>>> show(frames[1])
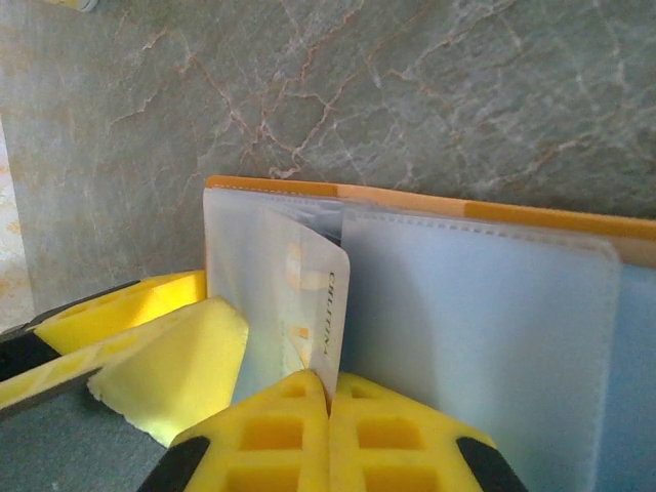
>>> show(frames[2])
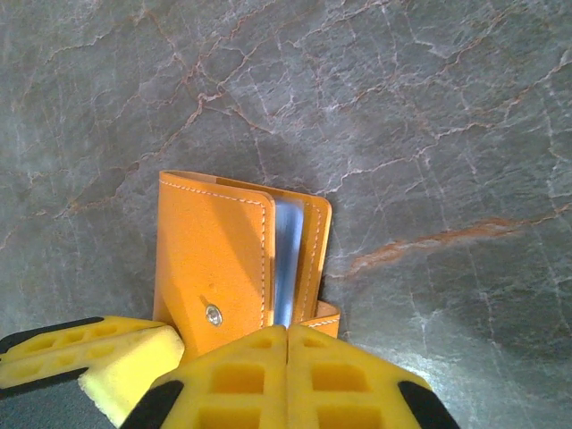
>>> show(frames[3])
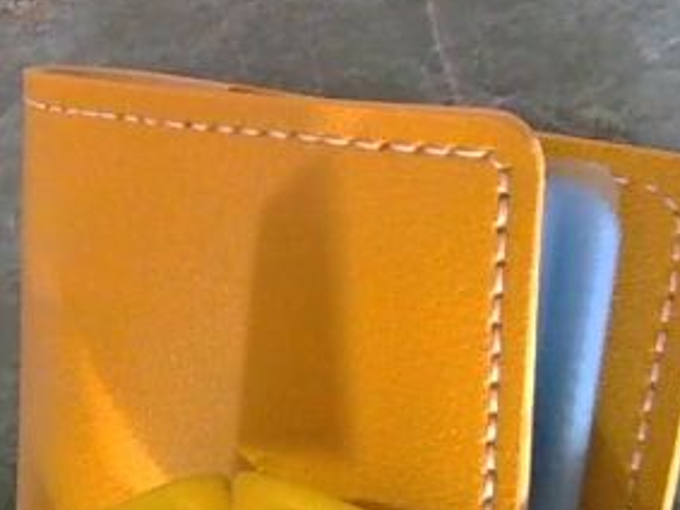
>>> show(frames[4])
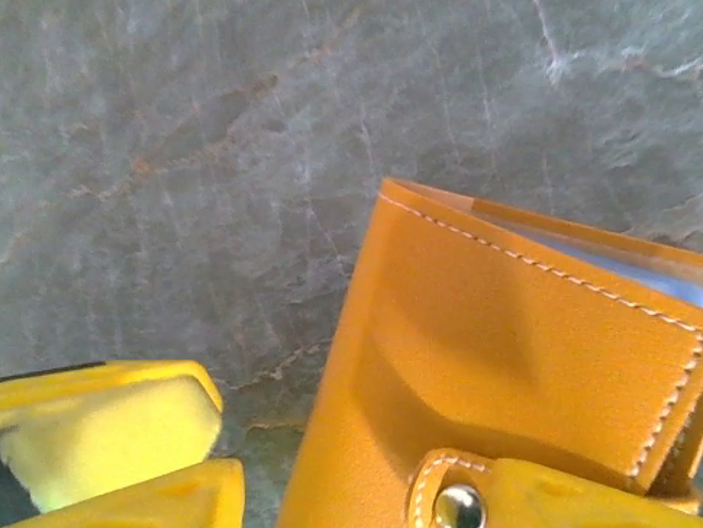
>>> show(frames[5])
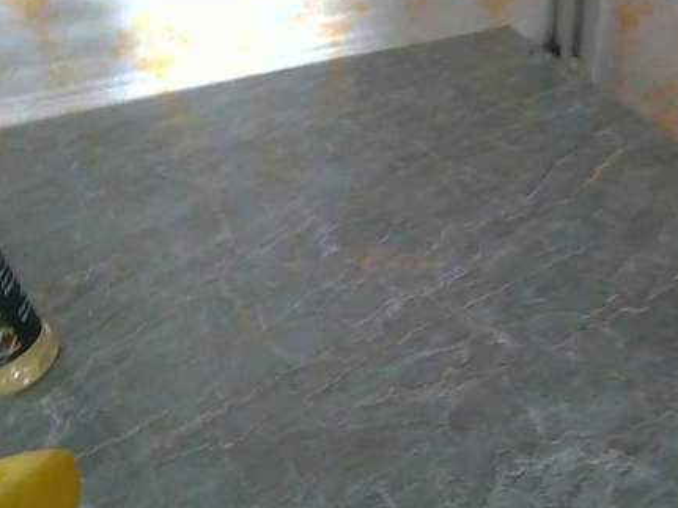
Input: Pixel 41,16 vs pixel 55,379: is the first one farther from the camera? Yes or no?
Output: Yes
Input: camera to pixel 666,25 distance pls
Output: 16.9 inches from the camera.
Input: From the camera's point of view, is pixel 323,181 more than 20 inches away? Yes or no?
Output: No
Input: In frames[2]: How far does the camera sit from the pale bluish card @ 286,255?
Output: The camera is 4.9 inches from the pale bluish card @ 286,255.
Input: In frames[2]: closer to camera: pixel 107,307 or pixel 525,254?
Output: Pixel 525,254 is in front.
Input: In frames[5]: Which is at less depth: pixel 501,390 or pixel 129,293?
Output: Pixel 501,390 is nearer.
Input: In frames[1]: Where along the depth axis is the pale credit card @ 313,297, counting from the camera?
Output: Roughly 3.6 inches from the viewpoint.
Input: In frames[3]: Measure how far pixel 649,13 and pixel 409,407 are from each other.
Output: Best guess: 1.8 inches.
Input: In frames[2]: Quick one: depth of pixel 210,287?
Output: Pixel 210,287 sits about 5.3 inches away.
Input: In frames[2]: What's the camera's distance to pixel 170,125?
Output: It's 6.9 inches away.
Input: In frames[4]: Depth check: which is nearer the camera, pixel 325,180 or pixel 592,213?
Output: That's pixel 592,213.
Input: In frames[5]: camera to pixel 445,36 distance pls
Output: The depth is 20.8 inches.
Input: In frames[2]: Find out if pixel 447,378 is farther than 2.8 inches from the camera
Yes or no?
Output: Yes
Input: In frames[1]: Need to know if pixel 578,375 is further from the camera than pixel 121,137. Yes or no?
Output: No
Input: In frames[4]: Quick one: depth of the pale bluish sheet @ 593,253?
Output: Its depth is about 3.9 inches.
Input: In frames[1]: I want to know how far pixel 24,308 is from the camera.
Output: Estimated at 19.8 inches.
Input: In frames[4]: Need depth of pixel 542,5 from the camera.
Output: About 4.9 inches.
